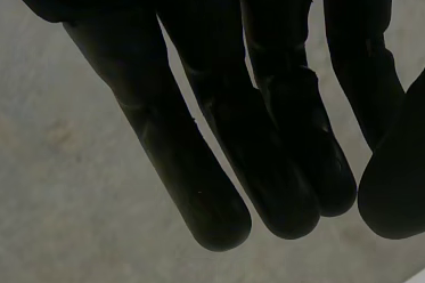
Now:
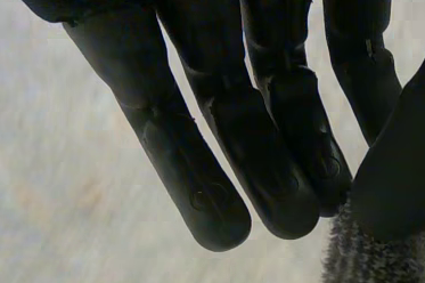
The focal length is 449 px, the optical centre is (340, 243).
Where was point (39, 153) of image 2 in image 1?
[7, 80]
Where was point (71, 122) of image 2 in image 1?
[43, 53]
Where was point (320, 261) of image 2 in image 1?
hidden
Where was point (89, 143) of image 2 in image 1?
[61, 76]
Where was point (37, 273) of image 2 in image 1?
out of view
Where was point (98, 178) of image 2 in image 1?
[69, 113]
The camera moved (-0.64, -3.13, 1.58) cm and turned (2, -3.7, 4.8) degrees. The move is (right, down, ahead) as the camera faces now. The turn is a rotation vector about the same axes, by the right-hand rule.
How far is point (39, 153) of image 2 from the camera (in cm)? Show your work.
Same point in image 1: (7, 80)
Lens distortion: too large to triangulate
Depth by eye ≈ 52.2 cm
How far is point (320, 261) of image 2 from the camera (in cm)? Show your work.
Same point in image 1: hidden, so can't triangulate
Depth by eye ≈ 63.2 cm
